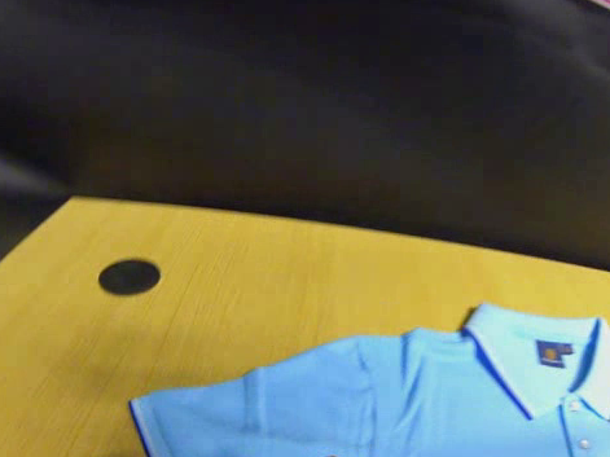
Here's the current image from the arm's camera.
Distance of point <22, 16> from the lens? (in cm) Leave out the unit.
22.7
camera to point <553, 273> distance pls
(in cm) Leave out the unit.
42.2
Can you see whether point <459, 369> or point <271, 267> is farther from the camera?
point <271, 267>
Give the 3D distance separating point <459, 369> and point <553, 273>. (in cm) Leave out the unit.
23.9
From the camera, how far is point <359, 128>? (in cm) Leave out the unit.
32.8
How far back from the lens is point <500, 123>? (in cm) Leave out the unit.
31.4
Length of the straight line joining point <271, 267> and point <22, 16>? (in cm) Leave out the unit.
32.2
Along the viewing direction, how far away is point <380, 110>? (in cm) Leave out the unit.
31.5
